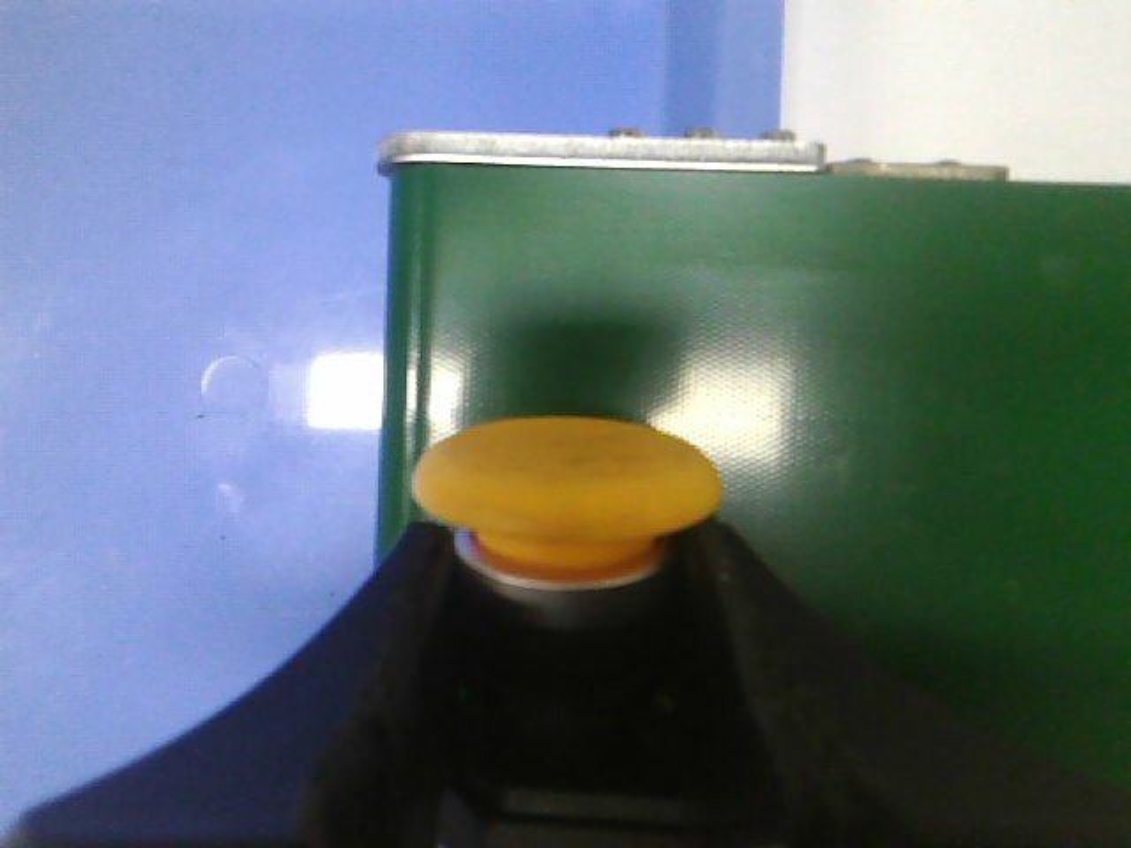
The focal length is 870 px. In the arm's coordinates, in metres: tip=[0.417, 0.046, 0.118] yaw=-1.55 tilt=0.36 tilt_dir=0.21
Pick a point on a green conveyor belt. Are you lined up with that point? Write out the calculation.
Green conveyor belt: at (849, 444)
Where the gripper would land: (563, 636)
Error right in the image ≈ 0.046 m
Error up in the image ≈ 0.025 m
Image right, in the arm's axes = (cos(yaw), sin(yaw)) = (cos(-1.55), sin(-1.55)) = (0.021, -1.000)
Image up, in the arm's axes = (-sin(yaw), cos(yaw)) = (1.000, 0.021)
Move = error right × image right + error up × image up = 0.046 × (0.021, -1.000) + 0.025 × (1.000, 0.021) = (0.026, -0.045) m
Target = tip + move = (0.417, 0.046) + (0.026, -0.045) = (0.443, 0.001) m
Distance to move = √(0.026² + (-0.045)²) = 0.052 m
Lined up (within 0.02 m)? 0.052 ≥ 0.02, so no
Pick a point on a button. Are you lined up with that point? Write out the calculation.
Button: at (566, 483)
Where the gripper would land: (563, 636)
Error right in the image ≈ -0.001 m
Error up in the image ≈ 0.021 m
Image right, in the arm's axes = (cos(yaw), sin(yaw)) = (cos(-1.55), sin(-1.55)) = (0.021, -1.000)
Image up, in the arm's axes = (-sin(yaw), cos(yaw)) = (1.000, 0.021)
Move = error right × image right + error up × image up = -0.001 × (0.021, -1.000) + 0.021 × (1.000, 0.021) = (0.021, 0.001) m
Target = tip + move = (0.417, 0.046) + (0.021, 0.001) = (0.438, 0.047) m
Distance to move = √(0.021² + 0.001²) = 0.021 m
Lined up (within 0.02 m)? 0.021 ≥ 0.02, so no
